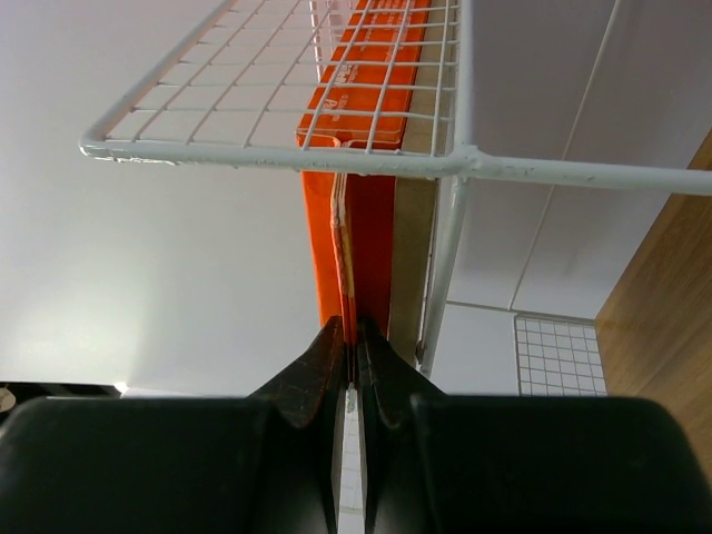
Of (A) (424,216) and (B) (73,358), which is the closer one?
(A) (424,216)

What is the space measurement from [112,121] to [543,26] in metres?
0.23

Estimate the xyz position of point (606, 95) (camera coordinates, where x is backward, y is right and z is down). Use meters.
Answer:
(-0.256, 0.149, -0.101)

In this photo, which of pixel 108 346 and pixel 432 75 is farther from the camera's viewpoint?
pixel 108 346

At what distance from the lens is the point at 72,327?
0.61 meters

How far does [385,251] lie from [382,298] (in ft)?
0.06

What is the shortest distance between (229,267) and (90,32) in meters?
0.24

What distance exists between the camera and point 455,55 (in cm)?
11.1

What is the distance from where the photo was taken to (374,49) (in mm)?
119

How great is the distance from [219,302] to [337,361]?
17.17 inches

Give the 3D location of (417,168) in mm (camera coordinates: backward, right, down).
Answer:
(-80, 12, -18)

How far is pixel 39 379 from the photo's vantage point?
815mm

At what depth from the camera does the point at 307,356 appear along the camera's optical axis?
4.11 inches

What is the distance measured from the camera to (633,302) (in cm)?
32.4

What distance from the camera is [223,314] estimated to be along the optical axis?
1.771 feet

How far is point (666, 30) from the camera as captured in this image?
0.754 feet

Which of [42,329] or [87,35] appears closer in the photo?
[87,35]

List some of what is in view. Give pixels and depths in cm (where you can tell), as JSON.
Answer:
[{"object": "flat orange razor pack", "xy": [377, 245], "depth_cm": 10.6}, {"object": "wire rail", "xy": [278, 155]}]
